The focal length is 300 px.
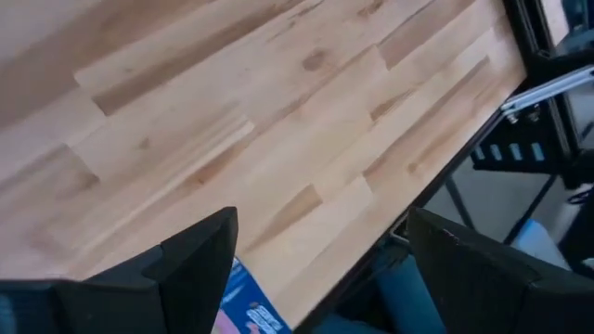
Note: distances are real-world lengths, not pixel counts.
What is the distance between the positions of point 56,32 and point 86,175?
12.5cm

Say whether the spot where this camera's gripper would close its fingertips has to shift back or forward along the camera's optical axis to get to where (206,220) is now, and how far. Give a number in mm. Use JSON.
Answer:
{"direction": "back", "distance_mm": 18}

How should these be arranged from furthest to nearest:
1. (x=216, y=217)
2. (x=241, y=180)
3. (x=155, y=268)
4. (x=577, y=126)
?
(x=577, y=126) → (x=241, y=180) → (x=216, y=217) → (x=155, y=268)

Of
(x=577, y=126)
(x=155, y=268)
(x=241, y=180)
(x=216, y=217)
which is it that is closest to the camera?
(x=155, y=268)

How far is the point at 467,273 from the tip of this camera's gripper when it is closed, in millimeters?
48

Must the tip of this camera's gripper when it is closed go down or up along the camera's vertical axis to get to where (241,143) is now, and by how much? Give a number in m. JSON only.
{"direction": "up", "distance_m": 0.048}

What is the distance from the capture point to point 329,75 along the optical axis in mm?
379

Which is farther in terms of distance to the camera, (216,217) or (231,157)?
(231,157)

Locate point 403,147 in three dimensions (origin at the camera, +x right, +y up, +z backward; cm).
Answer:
(15.4, 3.3, -44.3)

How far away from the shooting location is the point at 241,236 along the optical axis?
342mm

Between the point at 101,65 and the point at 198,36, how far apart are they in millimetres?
94

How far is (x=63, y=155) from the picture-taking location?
263mm

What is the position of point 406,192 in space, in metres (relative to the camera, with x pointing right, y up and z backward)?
(0.161, -0.035, -0.452)

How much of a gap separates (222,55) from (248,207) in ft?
0.552

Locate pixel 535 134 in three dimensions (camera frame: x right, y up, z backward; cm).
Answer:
(50.4, 7.4, -63.5)

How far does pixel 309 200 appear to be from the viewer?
0.378m

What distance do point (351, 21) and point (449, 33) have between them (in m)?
0.193

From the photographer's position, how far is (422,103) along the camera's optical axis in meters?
0.457

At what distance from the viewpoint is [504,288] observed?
6.3 cm

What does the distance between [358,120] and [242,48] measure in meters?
0.174

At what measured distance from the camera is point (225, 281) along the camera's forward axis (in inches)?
3.75

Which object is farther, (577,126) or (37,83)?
(577,126)

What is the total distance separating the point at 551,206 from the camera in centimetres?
227.0

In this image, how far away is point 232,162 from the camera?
1.087ft

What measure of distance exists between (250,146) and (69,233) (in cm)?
18.8

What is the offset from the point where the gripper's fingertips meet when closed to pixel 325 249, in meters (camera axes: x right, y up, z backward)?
(0.024, -0.085, -0.283)

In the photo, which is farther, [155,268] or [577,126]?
[577,126]
